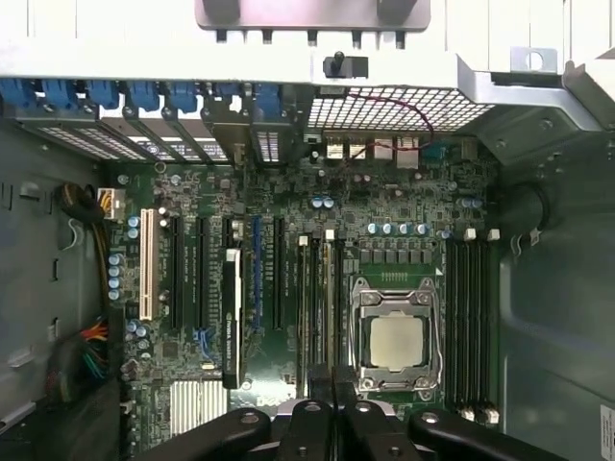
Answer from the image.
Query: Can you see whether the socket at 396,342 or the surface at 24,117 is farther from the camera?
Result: The socket at 396,342
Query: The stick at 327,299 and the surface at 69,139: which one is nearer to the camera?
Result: The surface at 69,139
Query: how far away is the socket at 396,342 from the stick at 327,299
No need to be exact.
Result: 7 centimetres
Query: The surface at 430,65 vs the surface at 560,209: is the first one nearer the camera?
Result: Yes
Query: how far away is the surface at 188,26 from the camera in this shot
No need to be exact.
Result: 33 centimetres
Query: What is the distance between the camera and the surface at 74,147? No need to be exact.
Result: 25 centimetres
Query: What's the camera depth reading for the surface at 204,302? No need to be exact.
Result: 30 centimetres
